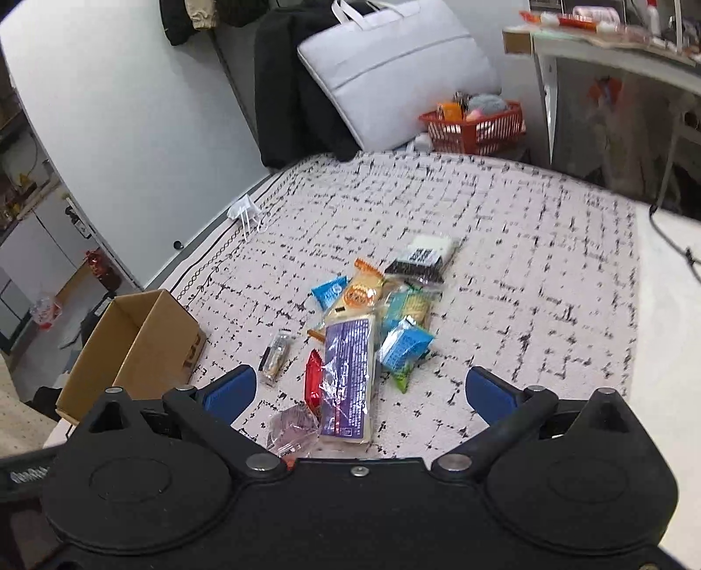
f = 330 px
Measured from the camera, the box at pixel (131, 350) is 0.291 meters away.
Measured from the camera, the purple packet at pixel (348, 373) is 0.267 meters away.
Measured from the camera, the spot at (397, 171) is 0.529 meters away.
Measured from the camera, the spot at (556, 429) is 0.074 meters away.
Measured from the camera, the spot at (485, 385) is 0.107 meters away.
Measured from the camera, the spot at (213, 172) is 1.443 meters away.
